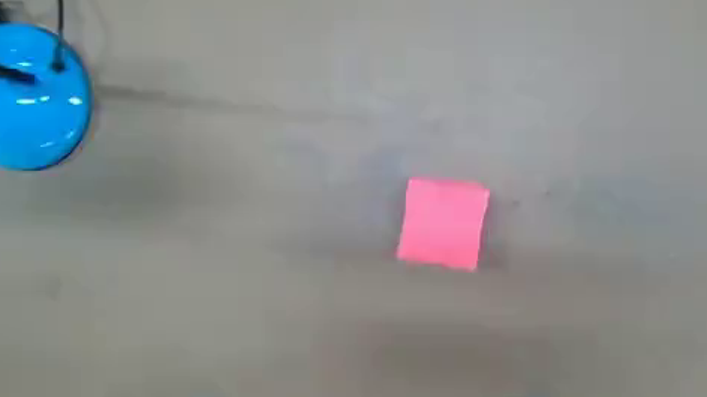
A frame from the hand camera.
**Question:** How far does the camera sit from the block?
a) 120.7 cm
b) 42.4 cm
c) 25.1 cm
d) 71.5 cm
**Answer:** b)

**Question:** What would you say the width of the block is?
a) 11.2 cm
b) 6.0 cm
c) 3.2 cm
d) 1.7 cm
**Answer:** b)

